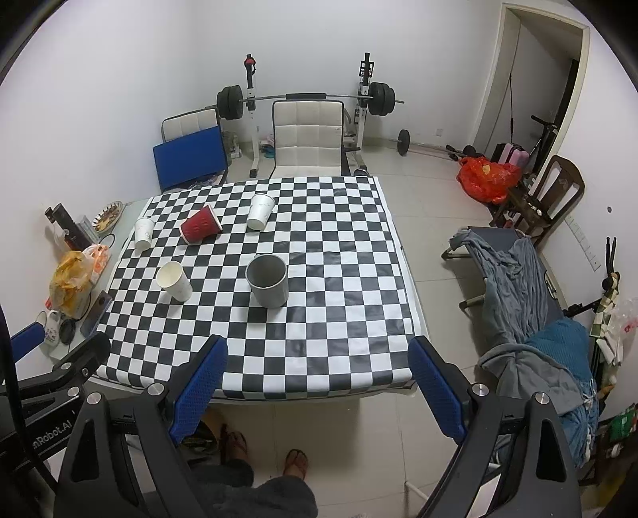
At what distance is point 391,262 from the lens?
631 millimetres

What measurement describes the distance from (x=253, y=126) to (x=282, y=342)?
2.187 metres

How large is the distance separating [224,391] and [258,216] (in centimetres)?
45.3

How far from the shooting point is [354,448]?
0.917m

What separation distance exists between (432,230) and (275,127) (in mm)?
1343

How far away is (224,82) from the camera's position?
5.550 feet

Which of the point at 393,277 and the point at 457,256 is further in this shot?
the point at 457,256

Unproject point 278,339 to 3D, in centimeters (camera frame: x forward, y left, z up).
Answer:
(50.8, 8.3, -14.8)

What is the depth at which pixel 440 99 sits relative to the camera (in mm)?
1970

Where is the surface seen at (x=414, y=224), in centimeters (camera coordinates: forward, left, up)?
(177.6, -74.2, 35.0)

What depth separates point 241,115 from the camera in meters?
1.796

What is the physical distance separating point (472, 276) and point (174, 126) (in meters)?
2.261

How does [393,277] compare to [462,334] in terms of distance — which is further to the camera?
[462,334]

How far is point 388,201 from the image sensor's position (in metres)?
1.927

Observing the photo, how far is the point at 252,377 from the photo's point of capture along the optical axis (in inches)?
17.97

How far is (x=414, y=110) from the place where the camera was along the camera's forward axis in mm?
2123

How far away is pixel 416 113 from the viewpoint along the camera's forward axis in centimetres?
216.4

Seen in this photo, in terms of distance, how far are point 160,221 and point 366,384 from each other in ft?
2.645

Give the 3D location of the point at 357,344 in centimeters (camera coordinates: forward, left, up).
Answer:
(50.4, -8.4, -15.9)

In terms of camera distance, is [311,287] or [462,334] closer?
[311,287]

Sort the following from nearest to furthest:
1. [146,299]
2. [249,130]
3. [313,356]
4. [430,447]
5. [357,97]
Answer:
1. [313,356]
2. [146,299]
3. [430,447]
4. [357,97]
5. [249,130]

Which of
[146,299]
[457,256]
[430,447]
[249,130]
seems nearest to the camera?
[146,299]

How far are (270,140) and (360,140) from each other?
912 mm
